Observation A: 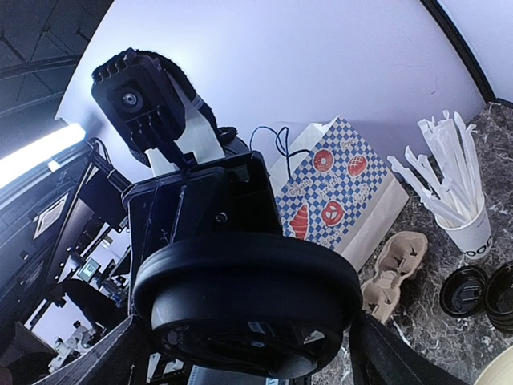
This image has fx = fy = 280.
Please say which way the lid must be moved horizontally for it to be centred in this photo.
Left.

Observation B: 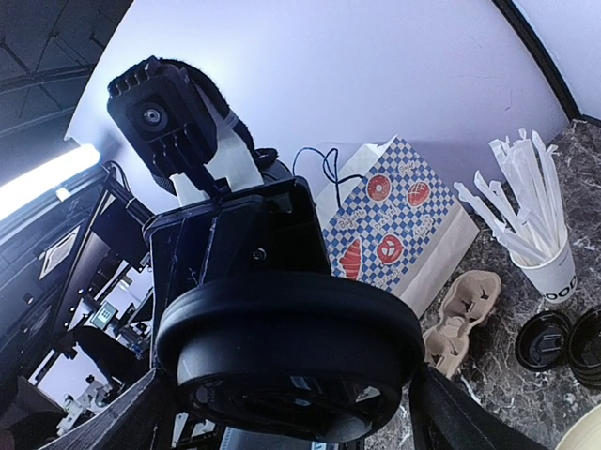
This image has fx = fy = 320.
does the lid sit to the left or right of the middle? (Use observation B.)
Right.

